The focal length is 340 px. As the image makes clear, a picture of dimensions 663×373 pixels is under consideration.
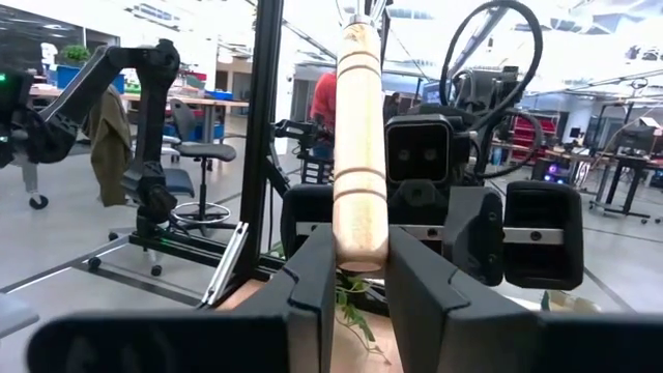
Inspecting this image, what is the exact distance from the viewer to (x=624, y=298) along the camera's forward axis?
2.508 metres

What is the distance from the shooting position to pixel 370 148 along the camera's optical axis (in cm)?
10.8

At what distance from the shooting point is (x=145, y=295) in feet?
6.146

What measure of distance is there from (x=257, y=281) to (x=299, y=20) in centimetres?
462.8

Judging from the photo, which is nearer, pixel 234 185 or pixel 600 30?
pixel 234 185

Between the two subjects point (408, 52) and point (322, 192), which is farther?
point (408, 52)

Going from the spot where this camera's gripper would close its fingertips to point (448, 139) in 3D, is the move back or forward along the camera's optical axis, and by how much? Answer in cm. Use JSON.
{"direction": "forward", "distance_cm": 12.8}

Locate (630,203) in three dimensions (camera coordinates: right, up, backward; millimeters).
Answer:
(4158, -262, -4608)

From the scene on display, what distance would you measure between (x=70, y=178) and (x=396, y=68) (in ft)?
14.109

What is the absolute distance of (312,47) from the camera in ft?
15.178

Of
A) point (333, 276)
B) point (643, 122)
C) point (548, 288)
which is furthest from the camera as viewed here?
point (643, 122)

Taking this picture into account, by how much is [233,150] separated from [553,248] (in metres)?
2.677

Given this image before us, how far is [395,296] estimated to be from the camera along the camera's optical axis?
88mm

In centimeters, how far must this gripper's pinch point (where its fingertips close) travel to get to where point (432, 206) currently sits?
12.8

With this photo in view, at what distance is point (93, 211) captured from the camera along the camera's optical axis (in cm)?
288.2

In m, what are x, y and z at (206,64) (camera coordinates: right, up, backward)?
(-1.899, 1.837, -5.115)

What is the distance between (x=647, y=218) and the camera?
453.3 cm

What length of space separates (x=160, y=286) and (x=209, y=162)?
129.0 cm

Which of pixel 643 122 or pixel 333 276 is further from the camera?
pixel 643 122

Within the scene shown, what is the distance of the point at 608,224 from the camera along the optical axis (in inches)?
170.67

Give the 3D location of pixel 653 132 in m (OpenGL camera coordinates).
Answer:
(4.329, 0.705, -4.465)

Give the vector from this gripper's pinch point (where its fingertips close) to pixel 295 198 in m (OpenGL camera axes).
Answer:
(-0.036, 0.009, -0.135)

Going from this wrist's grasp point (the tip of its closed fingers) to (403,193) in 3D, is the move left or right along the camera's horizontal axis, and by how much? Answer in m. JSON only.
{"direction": "right", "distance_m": 0.038}

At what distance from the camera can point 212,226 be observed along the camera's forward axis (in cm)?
258.2

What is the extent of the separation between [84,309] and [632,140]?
20.553 ft

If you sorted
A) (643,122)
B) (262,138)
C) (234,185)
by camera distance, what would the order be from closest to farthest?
1. (262,138)
2. (234,185)
3. (643,122)

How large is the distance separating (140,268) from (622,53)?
6225 millimetres
